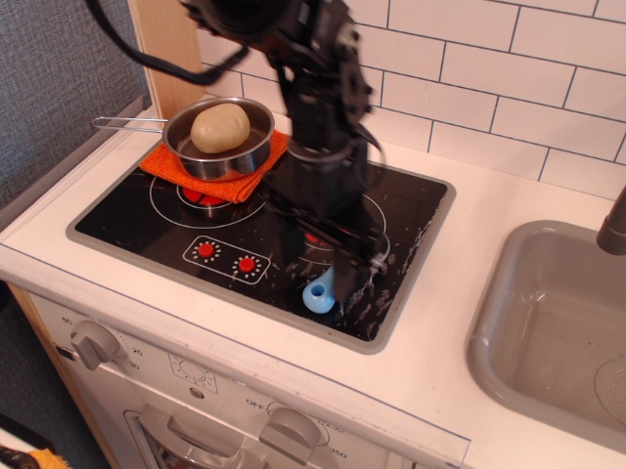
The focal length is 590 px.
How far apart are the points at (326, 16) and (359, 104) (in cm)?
7.8
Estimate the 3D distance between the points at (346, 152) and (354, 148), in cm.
1.4
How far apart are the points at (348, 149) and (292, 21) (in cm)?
11.0
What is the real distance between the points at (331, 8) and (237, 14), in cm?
6.3
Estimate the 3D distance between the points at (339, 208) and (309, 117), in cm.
6.8
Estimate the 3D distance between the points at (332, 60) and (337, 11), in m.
0.02
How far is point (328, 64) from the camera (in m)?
0.30
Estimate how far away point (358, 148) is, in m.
0.37
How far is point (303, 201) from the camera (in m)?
0.39
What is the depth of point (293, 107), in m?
0.34
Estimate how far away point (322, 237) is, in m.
0.40
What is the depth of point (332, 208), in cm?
38.2
